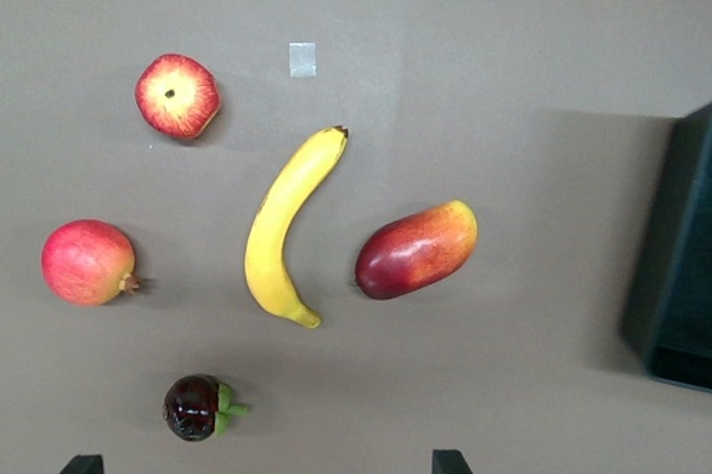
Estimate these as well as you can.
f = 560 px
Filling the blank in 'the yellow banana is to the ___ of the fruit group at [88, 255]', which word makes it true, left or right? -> right
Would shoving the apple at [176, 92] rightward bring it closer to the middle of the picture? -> yes
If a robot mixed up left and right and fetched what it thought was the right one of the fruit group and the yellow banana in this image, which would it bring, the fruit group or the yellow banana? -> the fruit group
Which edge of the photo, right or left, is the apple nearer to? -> left
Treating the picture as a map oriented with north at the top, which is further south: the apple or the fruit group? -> the fruit group
